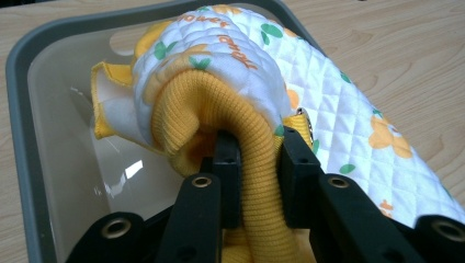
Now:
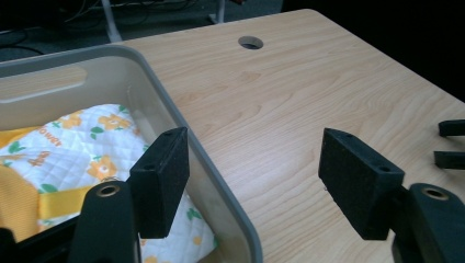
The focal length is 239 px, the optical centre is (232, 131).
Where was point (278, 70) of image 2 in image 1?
[391, 31]
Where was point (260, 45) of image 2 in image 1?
out of view
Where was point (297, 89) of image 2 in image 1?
[417, 58]
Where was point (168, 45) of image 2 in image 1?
out of view
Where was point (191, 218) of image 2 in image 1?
hidden
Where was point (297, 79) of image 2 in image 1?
[416, 45]
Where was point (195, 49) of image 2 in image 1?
out of view
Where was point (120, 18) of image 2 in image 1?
out of view
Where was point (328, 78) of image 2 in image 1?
[452, 45]
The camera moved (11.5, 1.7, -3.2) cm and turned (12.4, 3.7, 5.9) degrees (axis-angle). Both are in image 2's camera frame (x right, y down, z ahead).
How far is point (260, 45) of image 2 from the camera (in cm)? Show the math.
Match in image 1: out of view, so can't triangulate
Depth ≈ 45.5 cm
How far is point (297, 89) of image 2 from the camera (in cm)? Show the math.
Match in image 1: (417, 58)
Lens distortion: small
Without the rotation = (417, 58) rotated by (-12.4, -3.7, -5.9) degrees = (381, 98)
Disparity in x = 381 - 297 = 84 px
Pixels from centre = 381 - 232 = 149 px
Depth = (focal length × move right - pixels from centre × move ahead) / disparity = (239 × 11.5 - 149 × (-3.2)) / 84 = (2748.5 - (-476.8)) / 84 = 3225.3 / 84 = 38.4 cm
